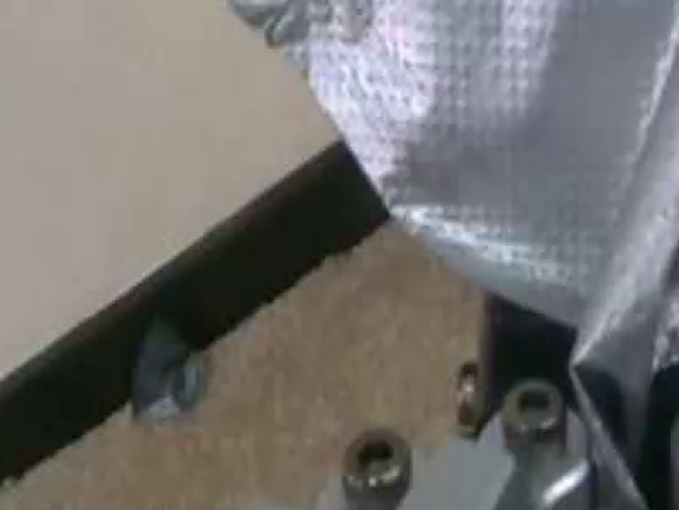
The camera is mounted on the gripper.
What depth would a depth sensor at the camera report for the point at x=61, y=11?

It's 41.3 cm away.

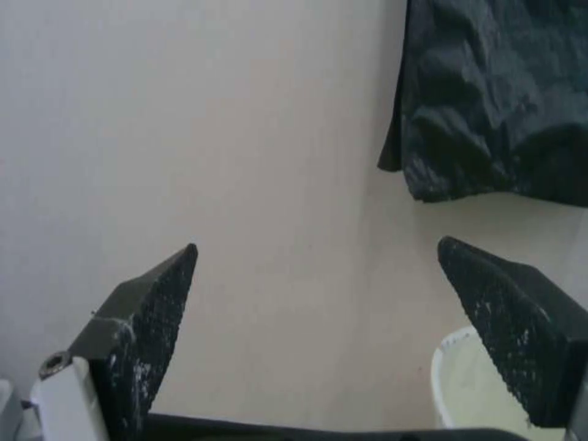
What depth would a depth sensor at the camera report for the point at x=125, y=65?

It's 39.4 cm away.

